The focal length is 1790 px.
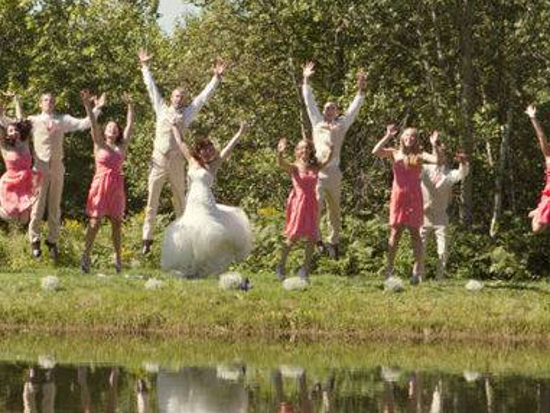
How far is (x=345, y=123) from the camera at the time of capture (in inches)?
1007

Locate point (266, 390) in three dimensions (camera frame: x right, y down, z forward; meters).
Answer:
(-0.09, 1.83, 17.83)

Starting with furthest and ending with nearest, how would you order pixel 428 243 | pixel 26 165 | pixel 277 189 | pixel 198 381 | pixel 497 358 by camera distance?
pixel 277 189, pixel 428 243, pixel 26 165, pixel 497 358, pixel 198 381

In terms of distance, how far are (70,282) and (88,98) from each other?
8.47ft

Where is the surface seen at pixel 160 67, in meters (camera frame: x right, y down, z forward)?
(-3.55, -4.34, 55.64)

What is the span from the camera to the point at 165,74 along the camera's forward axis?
2074 inches

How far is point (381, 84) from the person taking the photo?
111 feet

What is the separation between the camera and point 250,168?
127ft

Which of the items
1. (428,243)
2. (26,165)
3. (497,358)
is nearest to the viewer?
(497,358)

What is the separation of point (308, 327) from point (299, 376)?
4.32 metres

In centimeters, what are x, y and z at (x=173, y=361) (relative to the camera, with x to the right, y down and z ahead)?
(-114, 176, 2024)

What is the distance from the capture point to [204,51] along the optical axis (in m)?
43.2

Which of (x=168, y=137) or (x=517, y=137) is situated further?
(x=517, y=137)

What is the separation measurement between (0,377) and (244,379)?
2.54 meters

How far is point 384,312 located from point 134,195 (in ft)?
75.8

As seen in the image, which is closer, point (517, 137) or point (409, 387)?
point (409, 387)

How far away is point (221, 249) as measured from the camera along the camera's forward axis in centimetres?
2487

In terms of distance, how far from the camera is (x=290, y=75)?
3877cm

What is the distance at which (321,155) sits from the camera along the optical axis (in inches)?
1005

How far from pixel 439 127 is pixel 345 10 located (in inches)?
105

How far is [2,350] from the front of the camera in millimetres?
20943

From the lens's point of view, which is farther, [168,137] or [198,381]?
[168,137]

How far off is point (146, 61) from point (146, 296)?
3576 millimetres
